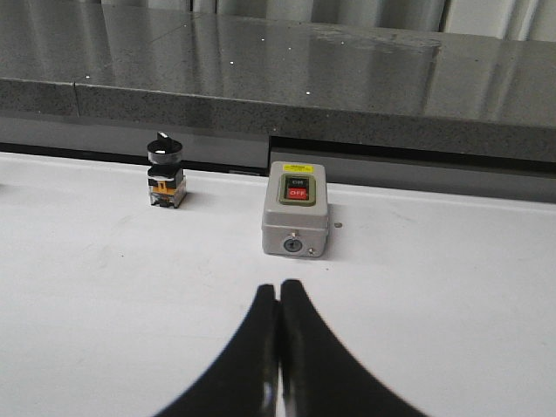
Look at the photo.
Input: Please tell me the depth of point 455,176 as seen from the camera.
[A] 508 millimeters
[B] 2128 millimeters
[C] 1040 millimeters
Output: A
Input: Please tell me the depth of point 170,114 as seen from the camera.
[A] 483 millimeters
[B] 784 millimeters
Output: A
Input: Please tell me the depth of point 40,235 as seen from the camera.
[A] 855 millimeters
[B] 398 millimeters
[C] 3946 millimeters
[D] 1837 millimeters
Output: B
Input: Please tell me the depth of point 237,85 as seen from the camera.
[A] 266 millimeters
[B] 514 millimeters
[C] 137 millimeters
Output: B
